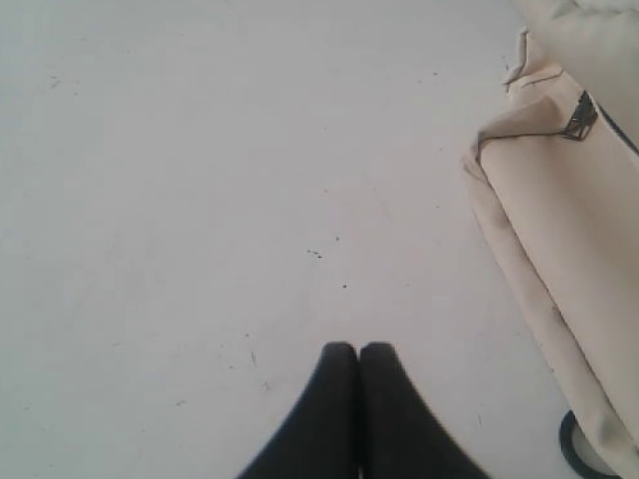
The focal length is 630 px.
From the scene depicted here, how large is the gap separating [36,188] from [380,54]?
0.260 meters

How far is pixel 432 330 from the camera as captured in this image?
28.5cm

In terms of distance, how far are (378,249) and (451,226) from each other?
44mm

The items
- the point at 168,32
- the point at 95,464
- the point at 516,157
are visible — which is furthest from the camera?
the point at 168,32

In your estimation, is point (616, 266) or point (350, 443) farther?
point (616, 266)

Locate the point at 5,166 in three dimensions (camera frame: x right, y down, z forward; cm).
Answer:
(-18.6, -4.4, 38.5)

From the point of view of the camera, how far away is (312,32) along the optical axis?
1.663 feet

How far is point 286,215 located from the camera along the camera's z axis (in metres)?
0.346

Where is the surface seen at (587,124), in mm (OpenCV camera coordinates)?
(149, -64, 345)

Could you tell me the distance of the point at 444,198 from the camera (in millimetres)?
352

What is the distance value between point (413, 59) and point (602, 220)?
8.93 inches

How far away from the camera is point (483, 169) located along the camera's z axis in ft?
1.119

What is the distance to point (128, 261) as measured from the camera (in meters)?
0.324

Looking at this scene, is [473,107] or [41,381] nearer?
[41,381]

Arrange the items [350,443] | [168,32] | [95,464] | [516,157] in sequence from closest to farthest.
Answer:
1. [350,443]
2. [95,464]
3. [516,157]
4. [168,32]

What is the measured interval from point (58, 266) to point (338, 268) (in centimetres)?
14.0

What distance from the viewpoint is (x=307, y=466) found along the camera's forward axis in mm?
77

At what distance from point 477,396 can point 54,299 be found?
20.0 centimetres

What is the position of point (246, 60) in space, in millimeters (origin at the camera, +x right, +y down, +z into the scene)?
(-55, -135, 475)

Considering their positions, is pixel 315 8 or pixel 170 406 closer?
pixel 170 406

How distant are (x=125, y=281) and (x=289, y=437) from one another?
0.810ft

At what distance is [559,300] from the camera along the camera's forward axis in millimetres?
271

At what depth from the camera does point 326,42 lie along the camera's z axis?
49.4 centimetres
